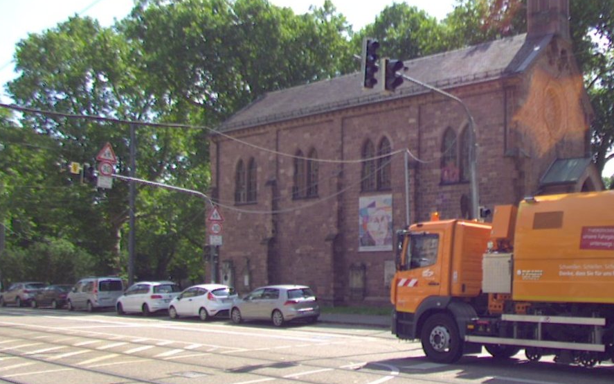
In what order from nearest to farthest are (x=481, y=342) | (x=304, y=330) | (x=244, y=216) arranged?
(x=481, y=342)
(x=304, y=330)
(x=244, y=216)

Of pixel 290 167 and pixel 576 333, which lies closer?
pixel 576 333

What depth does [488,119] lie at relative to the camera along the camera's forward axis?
2838 centimetres

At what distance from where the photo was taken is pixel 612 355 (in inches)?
397

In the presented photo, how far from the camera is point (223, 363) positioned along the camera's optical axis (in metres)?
12.1

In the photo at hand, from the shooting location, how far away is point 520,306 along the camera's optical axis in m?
12.0

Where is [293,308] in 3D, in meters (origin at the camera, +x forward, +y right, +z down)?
(25.13, -0.43, 4.08)

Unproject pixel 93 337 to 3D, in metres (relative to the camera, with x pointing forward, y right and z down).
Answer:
(18.22, -5.32, 3.59)

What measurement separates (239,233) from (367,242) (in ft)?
29.9

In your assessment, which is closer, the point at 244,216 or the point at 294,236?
the point at 294,236

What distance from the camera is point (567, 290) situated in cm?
1055

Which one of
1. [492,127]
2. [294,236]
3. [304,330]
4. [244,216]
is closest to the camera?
[304,330]

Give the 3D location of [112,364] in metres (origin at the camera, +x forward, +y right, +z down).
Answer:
(12.23, -3.27, 2.87)

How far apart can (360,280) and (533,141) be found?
10.1 m

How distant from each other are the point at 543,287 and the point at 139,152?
46339 mm

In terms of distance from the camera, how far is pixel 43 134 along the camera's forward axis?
171 ft

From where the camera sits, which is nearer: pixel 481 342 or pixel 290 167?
pixel 481 342

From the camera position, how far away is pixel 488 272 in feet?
41.0

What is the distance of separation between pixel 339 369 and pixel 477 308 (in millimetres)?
2868

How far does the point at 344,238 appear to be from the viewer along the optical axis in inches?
1319

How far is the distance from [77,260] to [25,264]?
4.20 metres

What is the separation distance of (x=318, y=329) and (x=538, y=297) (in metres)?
11.3

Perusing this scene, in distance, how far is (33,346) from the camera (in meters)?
15.8
